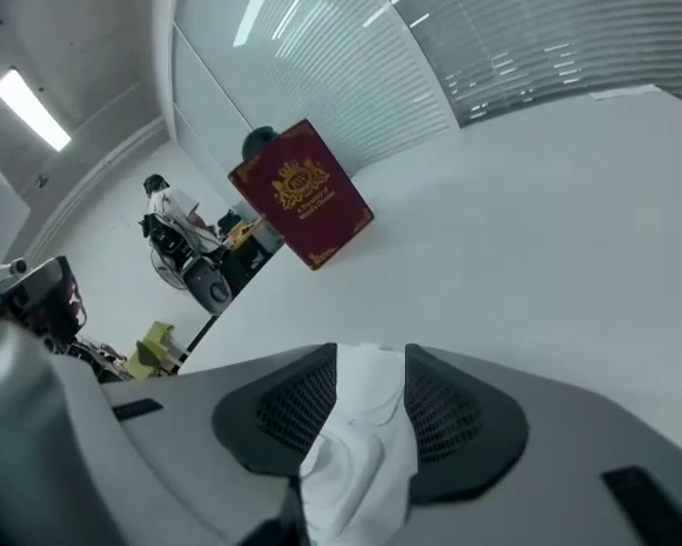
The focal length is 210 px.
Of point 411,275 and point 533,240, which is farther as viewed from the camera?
point 411,275

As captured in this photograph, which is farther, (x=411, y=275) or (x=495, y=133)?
(x=495, y=133)

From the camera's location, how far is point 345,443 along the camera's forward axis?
11.4cm

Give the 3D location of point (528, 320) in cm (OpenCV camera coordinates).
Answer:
(12.8, 3.7, 11.1)

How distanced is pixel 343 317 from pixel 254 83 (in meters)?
1.230

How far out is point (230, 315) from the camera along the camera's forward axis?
0.529 meters

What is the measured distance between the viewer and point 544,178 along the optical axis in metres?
0.164

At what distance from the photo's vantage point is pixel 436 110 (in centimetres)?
47.6

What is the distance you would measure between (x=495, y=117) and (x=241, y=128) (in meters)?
1.481

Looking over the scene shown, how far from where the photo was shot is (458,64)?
331mm

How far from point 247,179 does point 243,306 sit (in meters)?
0.326

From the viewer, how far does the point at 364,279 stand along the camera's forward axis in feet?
0.903

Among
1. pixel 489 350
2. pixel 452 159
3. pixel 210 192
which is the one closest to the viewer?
pixel 489 350

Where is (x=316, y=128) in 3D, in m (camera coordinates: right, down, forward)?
(-0.132, -0.654, 0.836)

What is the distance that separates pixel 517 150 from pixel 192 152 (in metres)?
3.368

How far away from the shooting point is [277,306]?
0.387 meters

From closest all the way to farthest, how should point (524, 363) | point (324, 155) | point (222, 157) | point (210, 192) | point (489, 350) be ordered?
point (524, 363) → point (489, 350) → point (324, 155) → point (222, 157) → point (210, 192)

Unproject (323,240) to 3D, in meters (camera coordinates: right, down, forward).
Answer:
(-0.032, -0.057, 0.368)

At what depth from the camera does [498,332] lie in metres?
0.123

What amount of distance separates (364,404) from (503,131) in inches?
20.88

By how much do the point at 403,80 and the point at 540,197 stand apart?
1.920 feet

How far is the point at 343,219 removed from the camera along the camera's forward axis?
0.365 metres

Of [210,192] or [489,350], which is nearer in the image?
[489,350]
